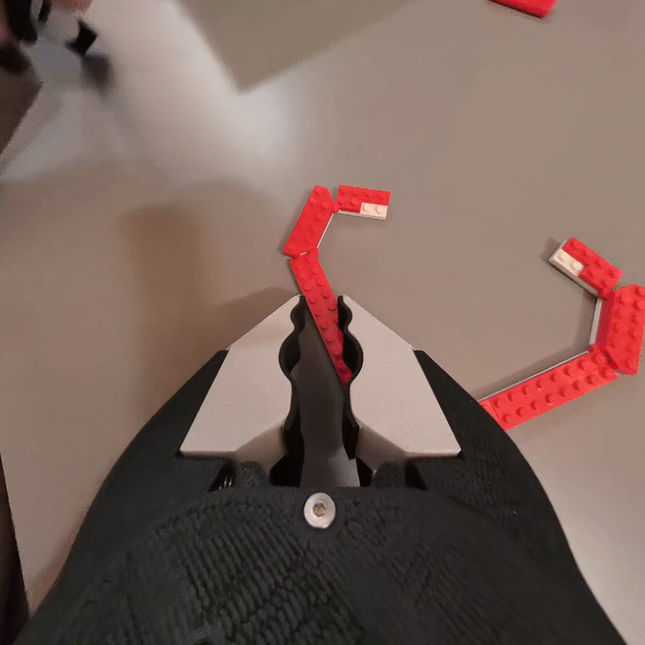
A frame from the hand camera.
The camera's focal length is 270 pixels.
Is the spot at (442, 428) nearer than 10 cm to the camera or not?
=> Yep.
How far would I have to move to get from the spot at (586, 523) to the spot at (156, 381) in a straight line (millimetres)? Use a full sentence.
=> Going straight from the spot at (586, 523) to the spot at (156, 381) covers 229 mm.
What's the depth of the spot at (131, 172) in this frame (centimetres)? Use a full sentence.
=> The spot at (131, 172) lies at roughly 18.8 cm from the camera.
